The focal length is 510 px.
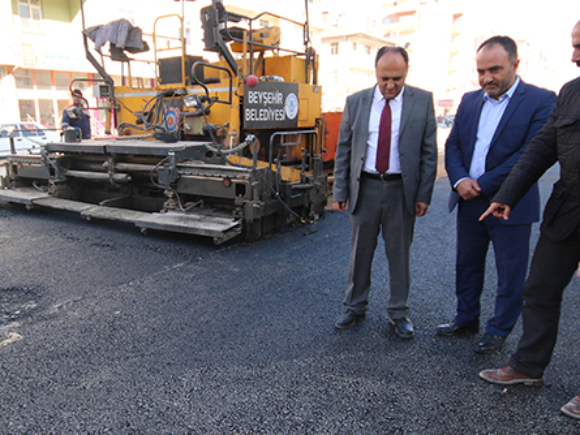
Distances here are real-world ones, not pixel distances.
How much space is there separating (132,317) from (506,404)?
267 centimetres

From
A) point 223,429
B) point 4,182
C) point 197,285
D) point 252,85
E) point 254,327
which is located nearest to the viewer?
point 223,429

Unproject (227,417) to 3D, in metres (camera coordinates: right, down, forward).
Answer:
(-0.33, 1.06, 2.65)

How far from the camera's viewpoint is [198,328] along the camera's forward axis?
3.75 metres

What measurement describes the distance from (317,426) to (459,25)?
288 feet

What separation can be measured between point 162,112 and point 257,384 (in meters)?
5.75

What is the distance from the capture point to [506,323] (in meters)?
3.50

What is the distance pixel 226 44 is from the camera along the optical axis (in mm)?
6915

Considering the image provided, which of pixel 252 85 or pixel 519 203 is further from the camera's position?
pixel 252 85

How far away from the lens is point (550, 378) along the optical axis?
321 cm

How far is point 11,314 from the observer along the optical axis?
13.0ft

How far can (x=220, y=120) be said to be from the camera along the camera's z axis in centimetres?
733

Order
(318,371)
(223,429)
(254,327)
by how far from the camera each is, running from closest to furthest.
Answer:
(223,429), (318,371), (254,327)

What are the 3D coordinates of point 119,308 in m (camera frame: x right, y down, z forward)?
(-1.42, 0.75, 4.14)

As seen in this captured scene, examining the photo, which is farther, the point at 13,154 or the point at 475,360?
the point at 13,154

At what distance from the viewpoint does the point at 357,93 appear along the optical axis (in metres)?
3.90

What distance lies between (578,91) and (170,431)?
2.77 meters

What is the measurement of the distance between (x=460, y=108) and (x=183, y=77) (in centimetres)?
519

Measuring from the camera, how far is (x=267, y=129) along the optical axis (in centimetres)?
758

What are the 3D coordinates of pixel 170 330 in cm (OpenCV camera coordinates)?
(-90, 84, 372)

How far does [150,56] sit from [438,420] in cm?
3069

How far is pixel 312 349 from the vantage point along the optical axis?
137 inches

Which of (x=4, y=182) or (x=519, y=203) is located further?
(x=4, y=182)
